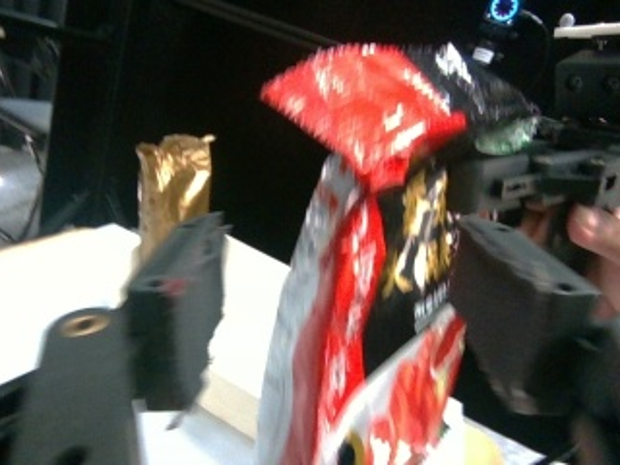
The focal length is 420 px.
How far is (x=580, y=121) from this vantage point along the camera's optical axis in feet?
0.796

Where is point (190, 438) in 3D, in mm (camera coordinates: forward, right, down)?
(316, -91, 157)

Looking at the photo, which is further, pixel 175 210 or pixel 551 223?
pixel 175 210

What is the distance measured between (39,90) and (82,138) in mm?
1042

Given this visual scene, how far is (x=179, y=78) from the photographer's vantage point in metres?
1.174

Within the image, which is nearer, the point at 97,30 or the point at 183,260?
the point at 183,260

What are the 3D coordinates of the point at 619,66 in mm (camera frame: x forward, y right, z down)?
(218, 158, -85)

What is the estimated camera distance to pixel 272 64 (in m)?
1.092

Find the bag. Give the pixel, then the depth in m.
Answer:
(374, 241), 0.146 m

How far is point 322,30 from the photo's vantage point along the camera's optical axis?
110.7 cm

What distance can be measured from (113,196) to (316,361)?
1.363 meters

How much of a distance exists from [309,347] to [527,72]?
3.601ft

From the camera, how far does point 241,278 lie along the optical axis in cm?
44.7

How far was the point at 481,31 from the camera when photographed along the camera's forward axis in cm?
103.1

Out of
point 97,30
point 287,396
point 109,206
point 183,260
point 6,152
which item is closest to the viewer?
point 183,260

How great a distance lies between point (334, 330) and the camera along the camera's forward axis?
138 mm

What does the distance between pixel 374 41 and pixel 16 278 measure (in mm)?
988

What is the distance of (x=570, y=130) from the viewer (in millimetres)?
237
